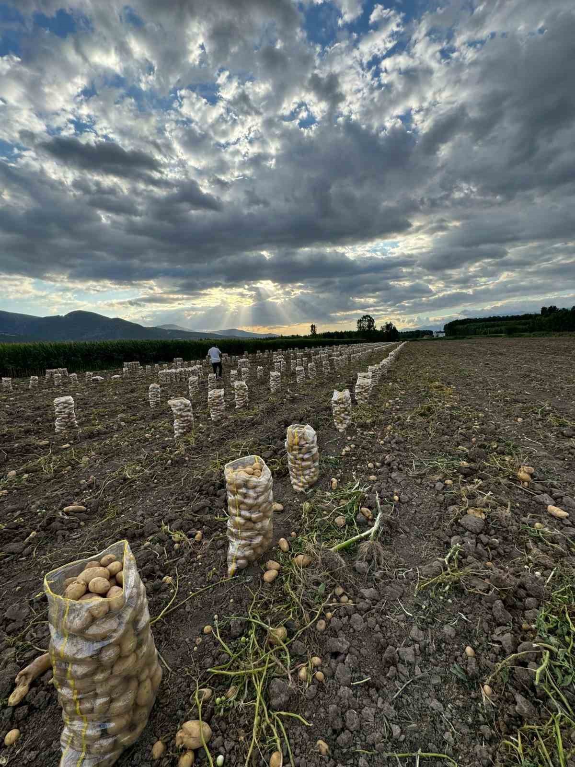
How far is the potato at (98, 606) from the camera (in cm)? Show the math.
Edges: (98, 596), (98, 619)
Real size ≈ 13.2 cm
Size in the image = 619 - 596 = 23 px
Focal length ≈ 300 px
Depth = focal length × real size / size in the image = 300 × 13.2 / 23 = 172.2 cm
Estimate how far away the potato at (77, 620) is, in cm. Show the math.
Edges: (79, 606), (79, 633)
Real size ≈ 15.2 cm
Size in the image = 633 - 606 = 27 px
Depth = focal length × real size / size in the image = 300 × 15.2 / 27 = 168.9 cm
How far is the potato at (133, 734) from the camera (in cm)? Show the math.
Edges: (119, 740), (147, 721)
Real size ≈ 20.6 cm
Size in the image = √((147 - 119)² + (740 - 721)²) = 34 px
Depth = focal length × real size / size in the image = 300 × 20.6 / 34 = 181.8 cm
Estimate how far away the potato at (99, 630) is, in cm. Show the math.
Edges: (83, 635), (119, 622)
Real size ≈ 21.5 cm
Size in the image = √((119 - 83)² + (635 - 622)²) = 38 px
Depth = focal length × real size / size in the image = 300 × 21.5 / 38 = 169.7 cm
